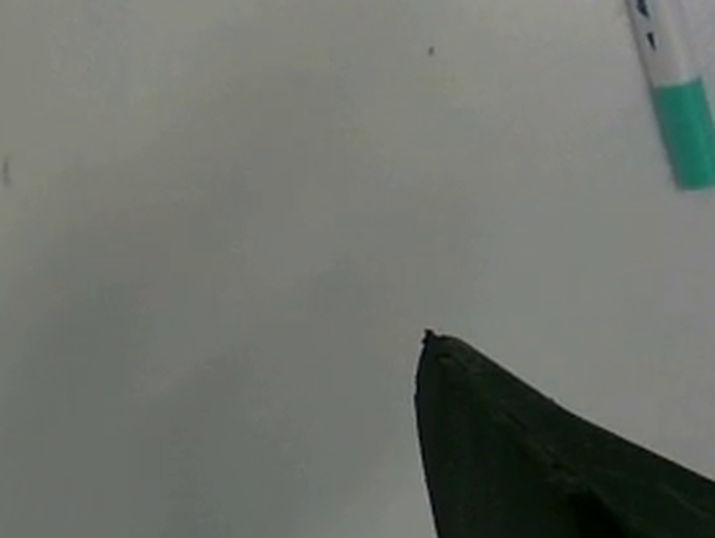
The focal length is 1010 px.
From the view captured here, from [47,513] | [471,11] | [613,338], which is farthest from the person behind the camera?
[47,513]

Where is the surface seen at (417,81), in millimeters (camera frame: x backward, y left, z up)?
(-297, -17, 55)

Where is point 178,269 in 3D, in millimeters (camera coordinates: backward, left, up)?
(-317, 57, 0)

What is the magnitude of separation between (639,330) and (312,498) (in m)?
0.115

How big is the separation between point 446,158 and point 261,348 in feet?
0.273

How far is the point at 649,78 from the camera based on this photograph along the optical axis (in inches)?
11.50

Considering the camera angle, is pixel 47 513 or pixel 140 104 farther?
pixel 47 513

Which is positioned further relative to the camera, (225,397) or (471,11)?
(225,397)

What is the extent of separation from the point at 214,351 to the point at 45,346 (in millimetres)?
58

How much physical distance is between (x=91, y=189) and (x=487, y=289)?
4.98 inches

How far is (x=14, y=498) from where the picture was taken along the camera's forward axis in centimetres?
34.2

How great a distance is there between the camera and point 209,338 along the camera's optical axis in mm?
322

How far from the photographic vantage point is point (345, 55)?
0.296 meters

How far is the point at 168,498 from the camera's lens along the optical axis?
1.107 feet

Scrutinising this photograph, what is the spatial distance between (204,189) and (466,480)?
20.2 cm

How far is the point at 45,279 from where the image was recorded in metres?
0.321

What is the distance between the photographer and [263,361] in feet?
1.058

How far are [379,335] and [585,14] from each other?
0.112 meters

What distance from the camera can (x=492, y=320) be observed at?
0.314m

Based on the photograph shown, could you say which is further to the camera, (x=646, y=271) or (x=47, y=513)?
(x=47, y=513)

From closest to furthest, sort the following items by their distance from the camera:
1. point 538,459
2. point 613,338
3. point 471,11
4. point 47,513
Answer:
point 538,459 < point 471,11 < point 613,338 < point 47,513

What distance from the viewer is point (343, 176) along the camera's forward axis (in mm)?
306

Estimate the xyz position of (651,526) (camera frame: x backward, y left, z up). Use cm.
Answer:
(-8.1, -2.2, -2.0)
